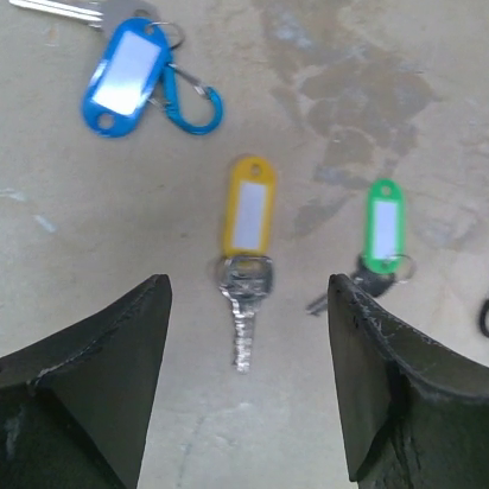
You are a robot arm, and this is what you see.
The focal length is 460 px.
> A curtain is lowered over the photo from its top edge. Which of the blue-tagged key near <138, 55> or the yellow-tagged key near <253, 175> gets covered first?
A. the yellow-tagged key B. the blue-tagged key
B
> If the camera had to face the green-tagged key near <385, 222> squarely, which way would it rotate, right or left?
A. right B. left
A
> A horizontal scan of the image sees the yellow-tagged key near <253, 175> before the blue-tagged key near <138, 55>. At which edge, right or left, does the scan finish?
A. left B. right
A
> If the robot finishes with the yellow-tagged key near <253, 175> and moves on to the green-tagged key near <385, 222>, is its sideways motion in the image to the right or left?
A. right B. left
A
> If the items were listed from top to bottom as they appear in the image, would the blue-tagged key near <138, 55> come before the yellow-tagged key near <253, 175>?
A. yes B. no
A
